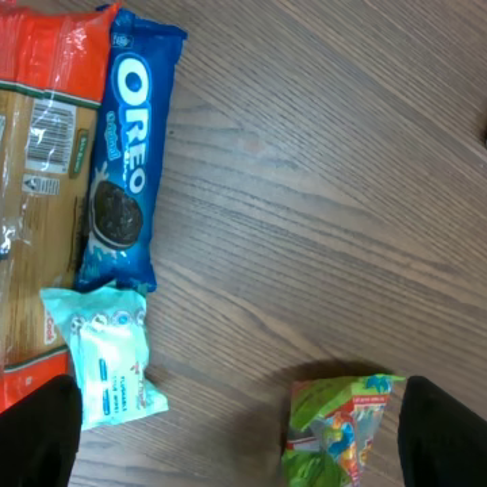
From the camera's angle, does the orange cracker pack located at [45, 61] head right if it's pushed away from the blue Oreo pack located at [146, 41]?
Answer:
no
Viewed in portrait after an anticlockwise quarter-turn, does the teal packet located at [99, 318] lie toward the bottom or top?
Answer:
bottom
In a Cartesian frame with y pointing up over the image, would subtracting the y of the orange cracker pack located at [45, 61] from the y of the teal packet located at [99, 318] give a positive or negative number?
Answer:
negative
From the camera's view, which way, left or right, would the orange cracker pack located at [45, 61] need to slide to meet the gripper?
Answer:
right
